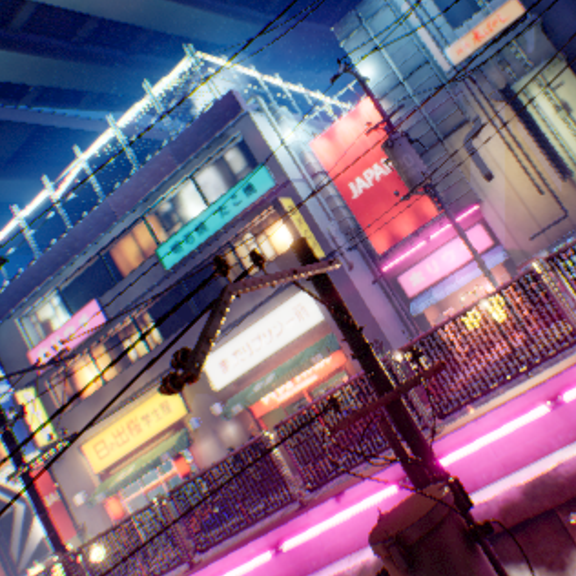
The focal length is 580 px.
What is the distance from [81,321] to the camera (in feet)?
84.8

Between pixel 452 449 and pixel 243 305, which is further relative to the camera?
pixel 243 305

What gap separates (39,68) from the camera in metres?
31.1

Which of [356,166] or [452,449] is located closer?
[452,449]

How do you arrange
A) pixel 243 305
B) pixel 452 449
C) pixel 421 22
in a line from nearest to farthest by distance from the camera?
pixel 452 449
pixel 421 22
pixel 243 305

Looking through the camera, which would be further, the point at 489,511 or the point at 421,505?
the point at 489,511

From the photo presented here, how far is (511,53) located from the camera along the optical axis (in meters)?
17.6

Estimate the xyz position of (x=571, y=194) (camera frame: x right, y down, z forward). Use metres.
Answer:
(9.15, -3.03, 17.42)

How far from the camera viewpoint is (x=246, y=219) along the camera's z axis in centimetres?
2148

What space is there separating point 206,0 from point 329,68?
1832cm

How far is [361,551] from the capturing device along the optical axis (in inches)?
334

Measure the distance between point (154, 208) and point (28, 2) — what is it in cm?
1330

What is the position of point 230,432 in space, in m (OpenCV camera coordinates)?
(-1.93, 5.23, 23.47)

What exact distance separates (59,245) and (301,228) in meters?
11.6

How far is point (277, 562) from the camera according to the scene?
950 cm

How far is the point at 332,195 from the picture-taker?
69.5 feet

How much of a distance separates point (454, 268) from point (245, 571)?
1318 cm

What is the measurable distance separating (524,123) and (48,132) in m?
35.3

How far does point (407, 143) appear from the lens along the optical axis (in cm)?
1628

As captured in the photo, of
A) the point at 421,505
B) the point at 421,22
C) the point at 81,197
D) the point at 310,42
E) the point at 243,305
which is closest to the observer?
the point at 421,505

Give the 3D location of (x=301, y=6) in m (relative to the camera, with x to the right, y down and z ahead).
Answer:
(0.95, -19.91, 39.22)

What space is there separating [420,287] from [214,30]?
2257 centimetres

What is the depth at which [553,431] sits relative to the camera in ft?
23.5
